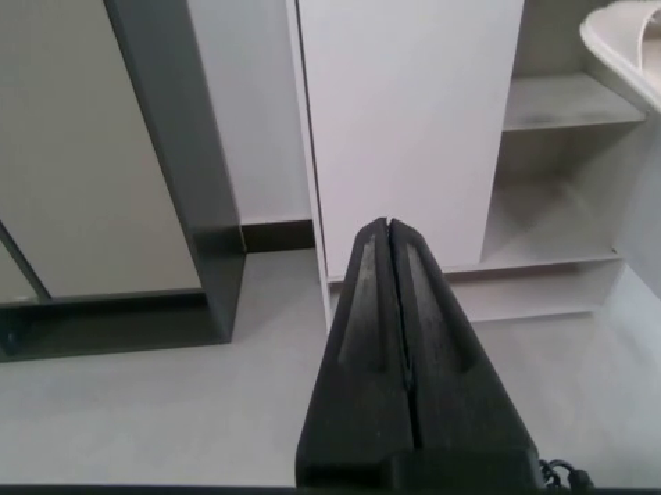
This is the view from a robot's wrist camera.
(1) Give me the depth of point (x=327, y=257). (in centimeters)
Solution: 64.7 cm
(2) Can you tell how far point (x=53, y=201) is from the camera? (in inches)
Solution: 22.4 in
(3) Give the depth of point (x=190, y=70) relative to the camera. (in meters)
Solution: 0.657 m
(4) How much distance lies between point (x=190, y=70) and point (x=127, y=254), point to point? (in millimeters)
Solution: 276 mm
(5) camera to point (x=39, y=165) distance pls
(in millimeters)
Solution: 539 mm
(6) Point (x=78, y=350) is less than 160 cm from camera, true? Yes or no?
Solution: Yes
